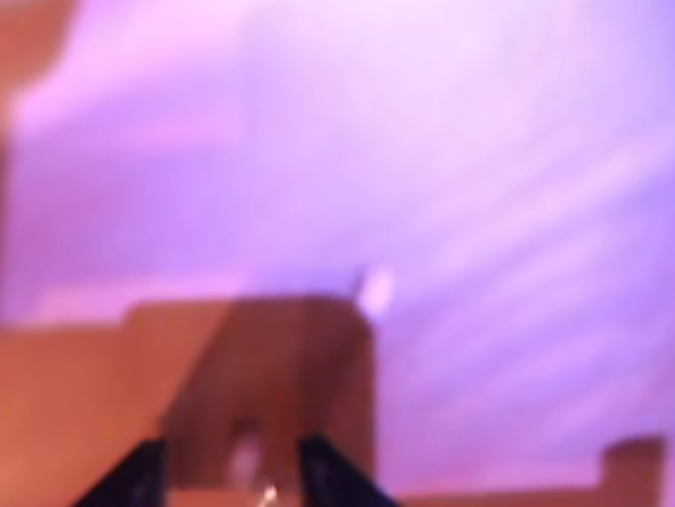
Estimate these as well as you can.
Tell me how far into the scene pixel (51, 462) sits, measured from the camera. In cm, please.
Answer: 13.1
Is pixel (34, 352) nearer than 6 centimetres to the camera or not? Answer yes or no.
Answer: no
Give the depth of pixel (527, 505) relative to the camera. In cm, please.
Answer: 14.6
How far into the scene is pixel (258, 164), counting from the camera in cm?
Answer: 12.5
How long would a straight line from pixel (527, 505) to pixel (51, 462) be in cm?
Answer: 6.2
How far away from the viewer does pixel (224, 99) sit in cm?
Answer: 12.2
